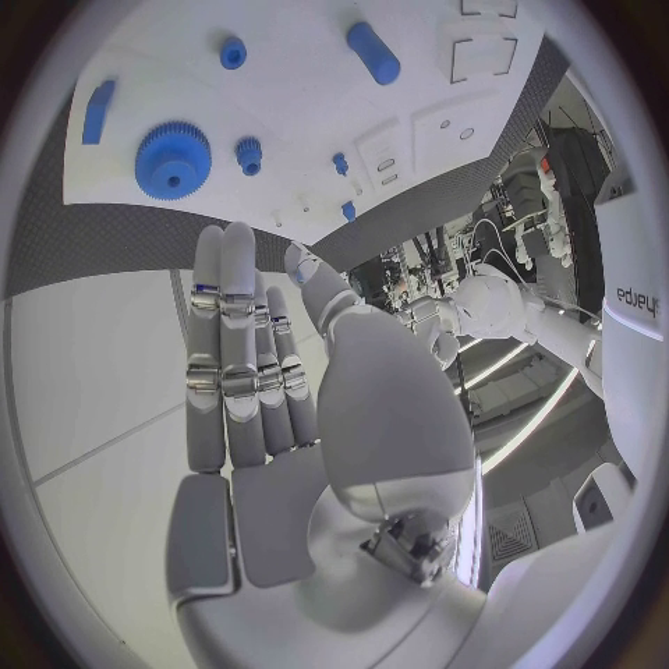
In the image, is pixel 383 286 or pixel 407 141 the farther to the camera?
pixel 383 286

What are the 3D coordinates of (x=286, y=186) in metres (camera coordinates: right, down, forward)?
(-0.049, -0.140, 0.193)

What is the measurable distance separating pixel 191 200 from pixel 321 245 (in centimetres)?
30.2

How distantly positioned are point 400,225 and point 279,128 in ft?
1.391

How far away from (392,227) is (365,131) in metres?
0.345

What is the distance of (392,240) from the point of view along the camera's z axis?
1.854ft

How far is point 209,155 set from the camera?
105 millimetres

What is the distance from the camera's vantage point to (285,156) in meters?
0.152

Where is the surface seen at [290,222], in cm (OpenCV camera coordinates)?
(-5.9, -14.0, 27.1)

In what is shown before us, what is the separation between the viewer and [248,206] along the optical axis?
0.647 ft

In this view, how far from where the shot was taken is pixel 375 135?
155mm

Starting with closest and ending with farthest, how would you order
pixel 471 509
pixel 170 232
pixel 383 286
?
pixel 170 232
pixel 471 509
pixel 383 286

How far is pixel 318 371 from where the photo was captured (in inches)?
49.91

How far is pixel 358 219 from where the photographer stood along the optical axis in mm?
357

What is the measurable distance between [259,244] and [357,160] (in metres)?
0.188

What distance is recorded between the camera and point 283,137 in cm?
12.9

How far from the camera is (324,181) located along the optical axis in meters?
0.210

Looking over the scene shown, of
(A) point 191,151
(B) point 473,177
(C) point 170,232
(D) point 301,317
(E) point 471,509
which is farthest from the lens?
(D) point 301,317

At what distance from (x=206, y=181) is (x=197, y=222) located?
0.059 meters

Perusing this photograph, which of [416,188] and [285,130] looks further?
[416,188]

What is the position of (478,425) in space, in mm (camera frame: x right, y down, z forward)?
(2806, 1367, 2704)

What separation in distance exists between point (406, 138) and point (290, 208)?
16.6 centimetres

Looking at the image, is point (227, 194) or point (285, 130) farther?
point (227, 194)
